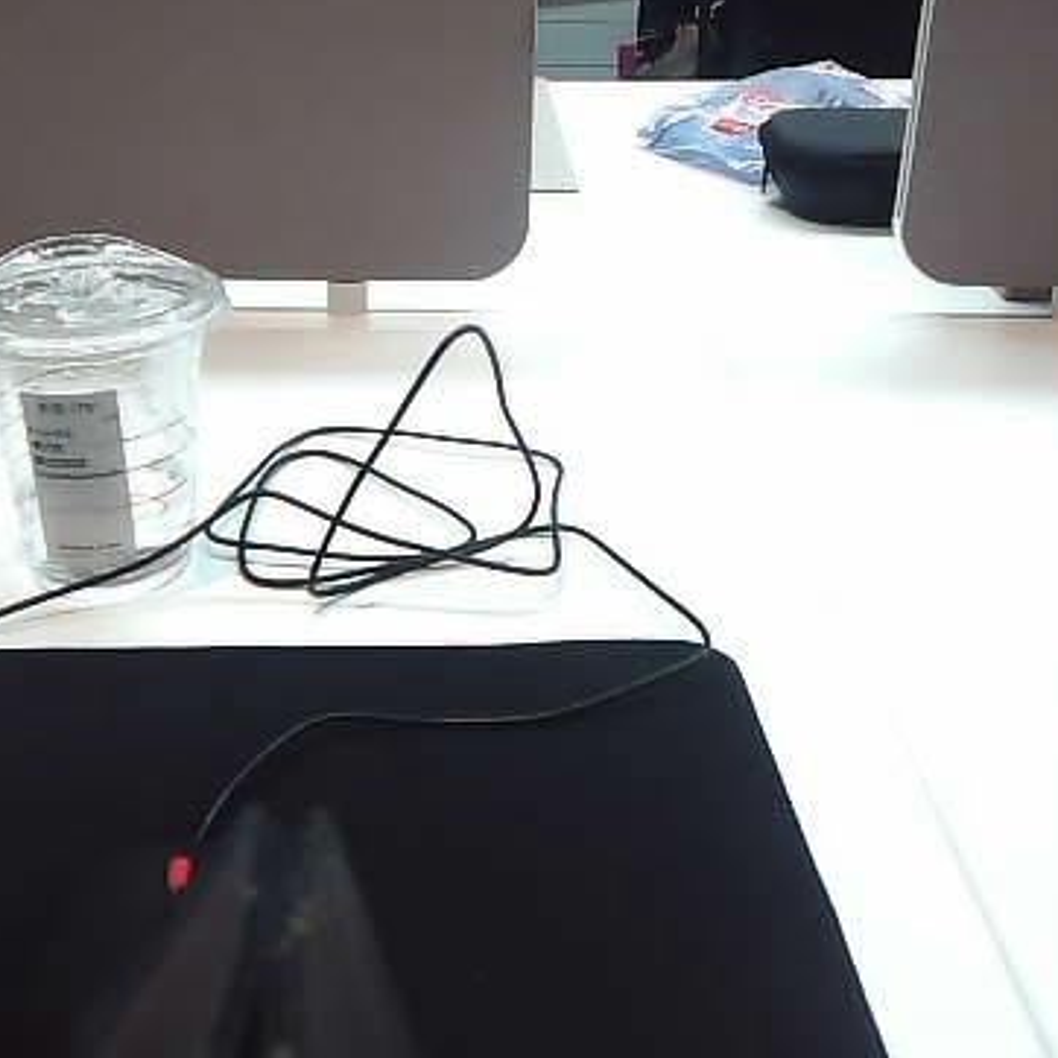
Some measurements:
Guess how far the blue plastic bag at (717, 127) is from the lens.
Approximately 1108 millimeters
